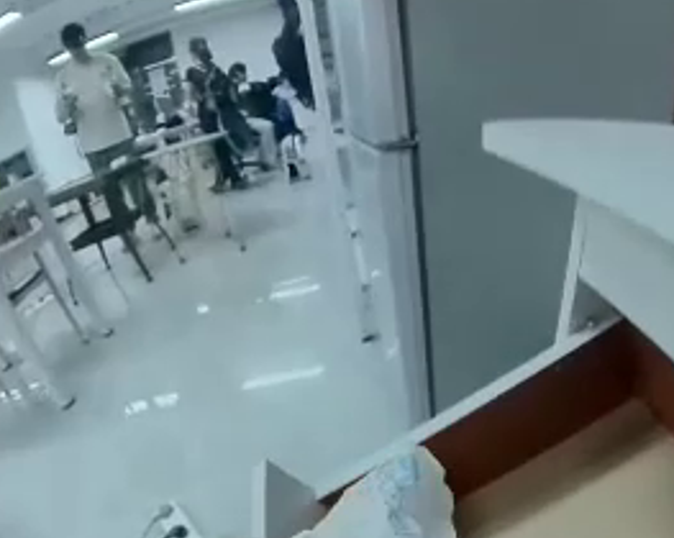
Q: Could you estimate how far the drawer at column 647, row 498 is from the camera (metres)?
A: 0.188 meters
